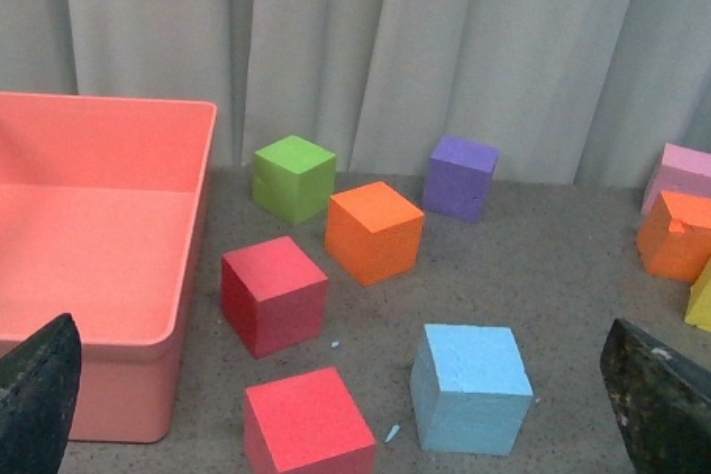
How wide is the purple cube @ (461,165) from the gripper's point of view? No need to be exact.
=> about 6 cm
